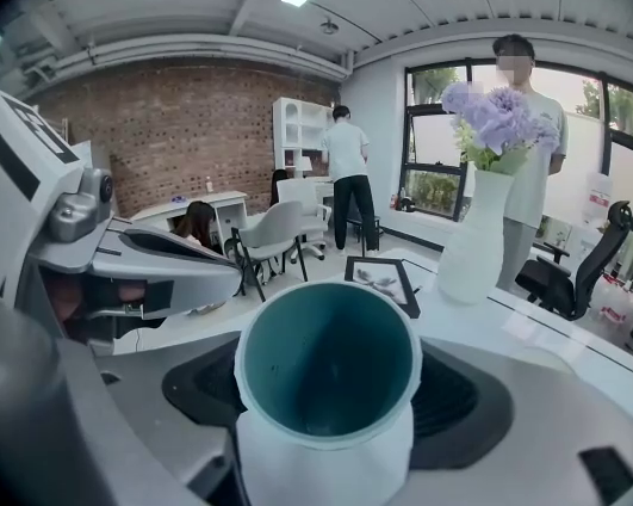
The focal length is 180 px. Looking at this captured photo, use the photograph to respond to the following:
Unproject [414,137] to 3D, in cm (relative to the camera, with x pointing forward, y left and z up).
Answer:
(214.2, -141.5, 170.9)

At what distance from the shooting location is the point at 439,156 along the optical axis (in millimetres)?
1955

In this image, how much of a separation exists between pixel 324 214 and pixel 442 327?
75.76 inches

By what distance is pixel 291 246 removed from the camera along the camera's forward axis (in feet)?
4.712

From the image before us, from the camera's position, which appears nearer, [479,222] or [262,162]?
[479,222]

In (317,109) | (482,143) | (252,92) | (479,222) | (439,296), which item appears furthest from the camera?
(317,109)

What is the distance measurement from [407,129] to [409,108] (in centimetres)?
33.0

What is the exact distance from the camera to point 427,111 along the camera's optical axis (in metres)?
1.794

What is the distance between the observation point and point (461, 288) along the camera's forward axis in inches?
8.77

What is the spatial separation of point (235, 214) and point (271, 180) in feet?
2.431

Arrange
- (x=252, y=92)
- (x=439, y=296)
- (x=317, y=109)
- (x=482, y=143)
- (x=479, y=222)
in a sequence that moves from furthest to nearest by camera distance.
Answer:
(x=317, y=109) > (x=252, y=92) > (x=439, y=296) > (x=479, y=222) > (x=482, y=143)

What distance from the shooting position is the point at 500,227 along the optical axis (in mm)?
179

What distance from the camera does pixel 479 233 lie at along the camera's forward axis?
0.194 metres

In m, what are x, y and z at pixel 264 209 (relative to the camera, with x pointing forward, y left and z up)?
(2.640, 0.796, 0.651)

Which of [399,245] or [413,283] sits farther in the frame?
[399,245]

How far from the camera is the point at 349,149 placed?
1678 mm

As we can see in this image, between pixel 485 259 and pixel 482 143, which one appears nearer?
pixel 482 143

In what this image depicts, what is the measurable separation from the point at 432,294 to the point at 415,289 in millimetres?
30

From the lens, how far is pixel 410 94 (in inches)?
73.90

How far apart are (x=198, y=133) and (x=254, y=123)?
738 millimetres

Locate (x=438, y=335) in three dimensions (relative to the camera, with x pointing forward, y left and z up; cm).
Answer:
(19.1, -15.5, -10.9)

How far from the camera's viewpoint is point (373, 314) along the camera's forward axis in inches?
3.65

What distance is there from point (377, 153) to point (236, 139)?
1998mm
